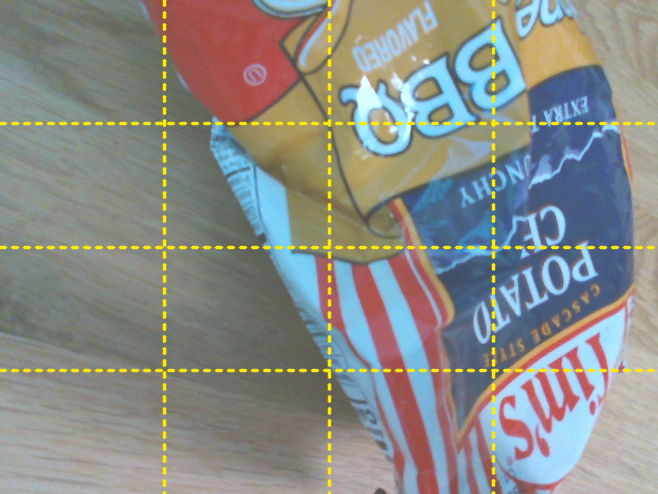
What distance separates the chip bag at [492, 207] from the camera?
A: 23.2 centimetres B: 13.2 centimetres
B: 13.2 centimetres

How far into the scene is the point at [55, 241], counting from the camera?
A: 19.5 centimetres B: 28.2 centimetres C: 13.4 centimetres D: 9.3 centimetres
C: 13.4 centimetres

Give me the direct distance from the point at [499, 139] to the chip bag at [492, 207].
1.4 centimetres

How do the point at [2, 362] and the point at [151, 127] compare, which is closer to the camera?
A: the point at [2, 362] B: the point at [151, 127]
A: the point at [2, 362]

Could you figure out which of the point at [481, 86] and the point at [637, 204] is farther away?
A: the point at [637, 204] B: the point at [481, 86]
A: the point at [637, 204]

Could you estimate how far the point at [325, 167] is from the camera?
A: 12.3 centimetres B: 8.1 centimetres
A: 12.3 centimetres

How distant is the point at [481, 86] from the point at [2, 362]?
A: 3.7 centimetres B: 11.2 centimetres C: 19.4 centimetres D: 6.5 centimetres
B: 11.2 centimetres

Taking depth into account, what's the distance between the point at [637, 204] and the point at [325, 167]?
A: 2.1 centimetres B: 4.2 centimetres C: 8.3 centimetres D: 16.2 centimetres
D: 16.2 centimetres

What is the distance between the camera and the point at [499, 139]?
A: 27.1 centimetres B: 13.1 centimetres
B: 13.1 centimetres

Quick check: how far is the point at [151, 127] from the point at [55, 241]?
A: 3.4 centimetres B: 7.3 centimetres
A: 3.4 centimetres

